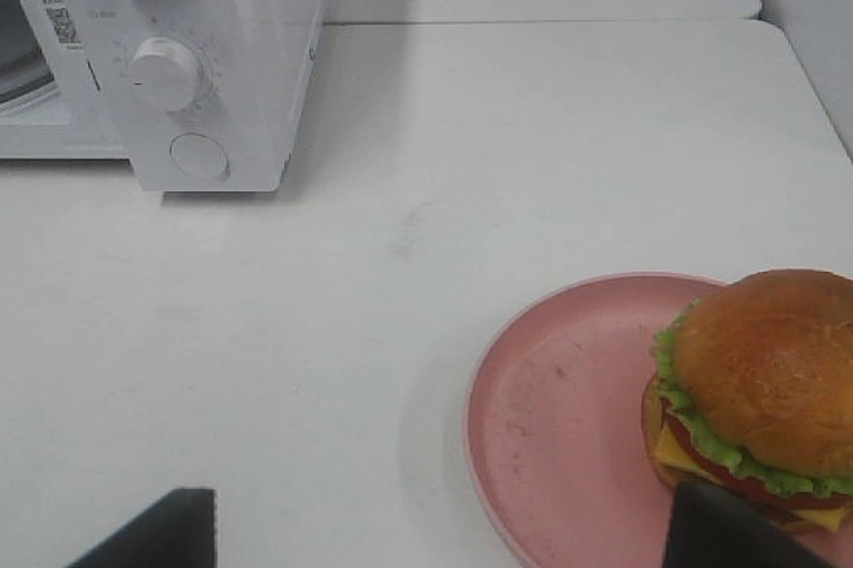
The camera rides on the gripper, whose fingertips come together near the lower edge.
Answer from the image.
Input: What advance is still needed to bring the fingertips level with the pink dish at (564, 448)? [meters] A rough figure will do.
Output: Roughly 0.25 meters ahead of the tips.
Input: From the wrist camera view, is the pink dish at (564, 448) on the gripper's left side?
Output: No.
